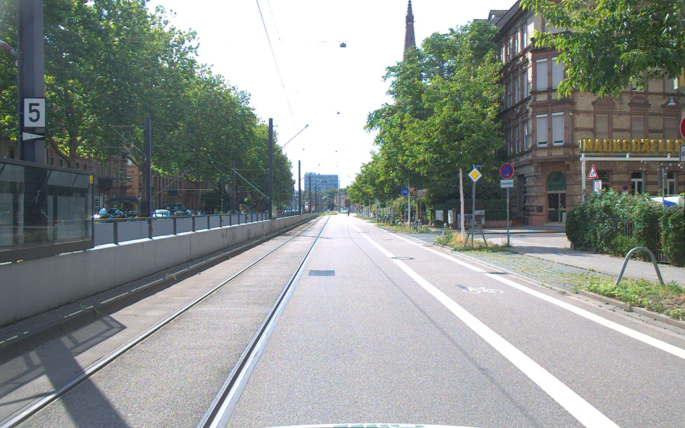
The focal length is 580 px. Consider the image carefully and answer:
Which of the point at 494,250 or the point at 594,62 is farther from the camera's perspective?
the point at 494,250

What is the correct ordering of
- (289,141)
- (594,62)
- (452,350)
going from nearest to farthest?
1. (452,350)
2. (594,62)
3. (289,141)

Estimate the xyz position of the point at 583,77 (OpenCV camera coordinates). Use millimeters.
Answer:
(3282, -1764, 8015)

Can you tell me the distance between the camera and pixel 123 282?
10.6 metres

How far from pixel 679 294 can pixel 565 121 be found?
32.8 m

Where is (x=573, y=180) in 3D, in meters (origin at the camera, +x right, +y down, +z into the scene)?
(15.84, -2.02, 40.50)

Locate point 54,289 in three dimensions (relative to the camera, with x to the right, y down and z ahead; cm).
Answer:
(-403, 104, 792)

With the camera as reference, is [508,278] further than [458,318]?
Yes

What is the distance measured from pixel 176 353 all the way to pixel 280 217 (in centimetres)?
3854

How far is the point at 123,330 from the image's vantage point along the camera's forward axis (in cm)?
745

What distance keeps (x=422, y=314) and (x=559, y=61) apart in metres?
4.87

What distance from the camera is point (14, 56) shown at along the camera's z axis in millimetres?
7692

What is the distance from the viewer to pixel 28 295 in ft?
23.9

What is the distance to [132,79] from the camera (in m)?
42.5

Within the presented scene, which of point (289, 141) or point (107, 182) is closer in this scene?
point (289, 141)

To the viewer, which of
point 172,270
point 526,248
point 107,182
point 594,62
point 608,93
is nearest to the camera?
point 594,62

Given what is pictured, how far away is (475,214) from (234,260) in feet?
75.8

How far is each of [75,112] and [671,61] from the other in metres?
40.8

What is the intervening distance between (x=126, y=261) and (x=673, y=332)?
8.99m

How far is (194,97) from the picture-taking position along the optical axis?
64519mm

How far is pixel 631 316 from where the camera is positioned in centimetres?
867

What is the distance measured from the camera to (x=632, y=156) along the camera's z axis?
21.2m

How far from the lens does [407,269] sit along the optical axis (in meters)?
15.2
